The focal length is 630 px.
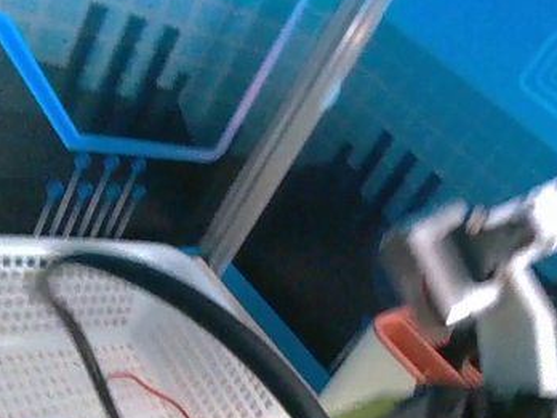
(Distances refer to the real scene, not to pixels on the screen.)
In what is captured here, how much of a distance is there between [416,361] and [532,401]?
40.0cm

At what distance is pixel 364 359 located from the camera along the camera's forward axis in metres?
0.571

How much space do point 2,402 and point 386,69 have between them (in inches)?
21.86

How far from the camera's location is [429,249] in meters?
0.201

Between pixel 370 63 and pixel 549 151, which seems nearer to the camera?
pixel 549 151

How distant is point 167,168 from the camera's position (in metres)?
0.799

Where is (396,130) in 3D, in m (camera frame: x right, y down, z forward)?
(0.148, -0.097, 0.777)

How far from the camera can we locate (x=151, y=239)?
86.8 cm

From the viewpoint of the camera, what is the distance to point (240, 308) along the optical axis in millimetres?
858

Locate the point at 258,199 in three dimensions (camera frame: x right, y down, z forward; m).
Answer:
(-0.026, -0.012, 0.898)

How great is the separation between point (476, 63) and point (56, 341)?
541mm

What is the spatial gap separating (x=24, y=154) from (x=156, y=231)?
9.49 inches

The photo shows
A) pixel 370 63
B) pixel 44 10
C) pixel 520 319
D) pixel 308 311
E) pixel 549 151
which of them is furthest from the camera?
pixel 308 311

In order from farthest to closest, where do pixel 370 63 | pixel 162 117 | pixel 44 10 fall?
pixel 370 63, pixel 162 117, pixel 44 10

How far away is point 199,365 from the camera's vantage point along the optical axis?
64.0cm

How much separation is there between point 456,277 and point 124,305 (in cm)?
53.1

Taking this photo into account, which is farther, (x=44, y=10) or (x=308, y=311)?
(x=308, y=311)

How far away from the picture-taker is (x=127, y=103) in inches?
27.35

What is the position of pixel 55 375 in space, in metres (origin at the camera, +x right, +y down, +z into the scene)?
(-0.207, 0.157, 0.599)

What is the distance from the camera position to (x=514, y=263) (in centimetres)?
19.7

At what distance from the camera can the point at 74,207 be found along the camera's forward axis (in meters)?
0.743

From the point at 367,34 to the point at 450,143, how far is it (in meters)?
0.180

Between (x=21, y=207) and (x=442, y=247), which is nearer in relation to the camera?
(x=442, y=247)
